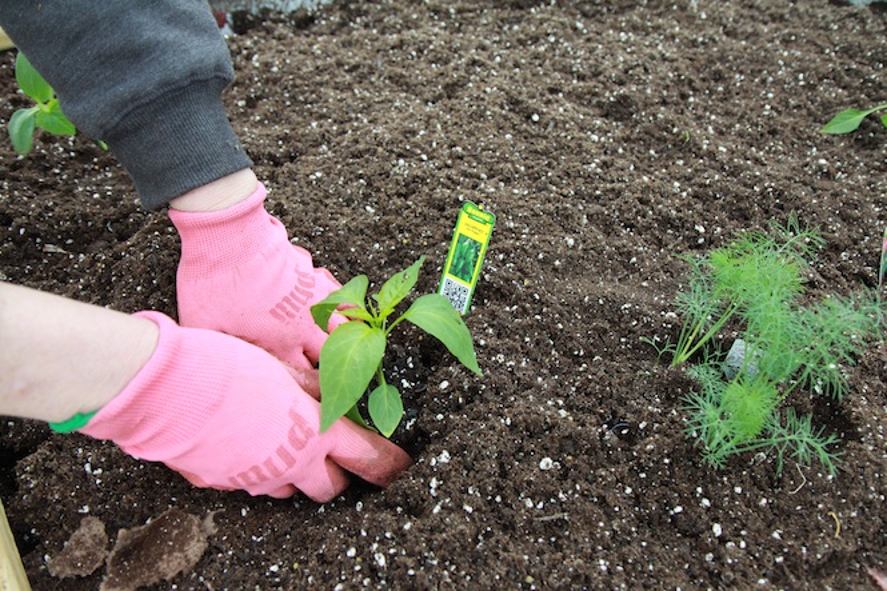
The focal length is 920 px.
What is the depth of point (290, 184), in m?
0.88
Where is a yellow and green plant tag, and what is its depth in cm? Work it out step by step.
Pixel: (466, 255)
Edges: (454, 307), (478, 207)
Span in the image = √((478 − 454)² + (307 − 207)²) = 103 px
Physical span ≈ 7.8 cm
Distance from the camera = focal length × physical span ÷ span in the image = 920 × 7.8 ÷ 103 = 69.7 cm
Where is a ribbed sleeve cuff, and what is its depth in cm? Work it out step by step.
Pixel: (178, 143)
Edges: (126, 168), (227, 119)
Span in the image = √((227 − 126)² + (168 − 119)²) = 112 px
Physical span ≈ 8.5 cm
Distance from the camera = focal length × physical span ÷ span in the image = 920 × 8.5 ÷ 112 = 69.8 cm
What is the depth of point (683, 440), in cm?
69.1
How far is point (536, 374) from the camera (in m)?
0.74
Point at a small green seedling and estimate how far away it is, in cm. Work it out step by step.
Pixel: (764, 347)
Edges: (775, 224), (778, 472)
Span in the image = √((778 − 775)² + (472 − 224)²) = 248 px
Physical span ≈ 18.8 cm
Distance from the camera = focal length × physical span ÷ span in the image = 920 × 18.8 ÷ 248 = 69.7 cm
